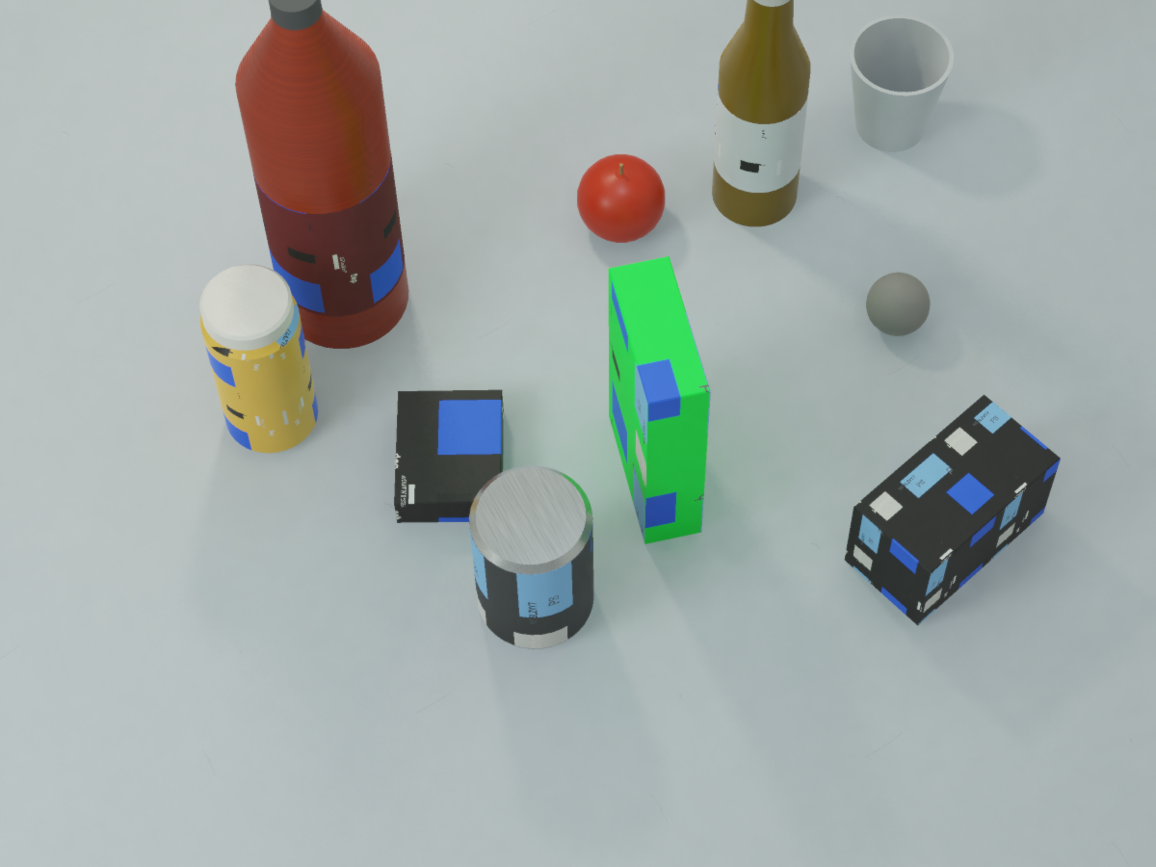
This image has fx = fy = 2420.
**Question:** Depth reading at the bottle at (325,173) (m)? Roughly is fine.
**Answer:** 1.5

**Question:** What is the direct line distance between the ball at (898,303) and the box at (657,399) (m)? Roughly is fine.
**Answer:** 0.3

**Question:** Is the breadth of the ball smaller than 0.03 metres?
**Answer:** no

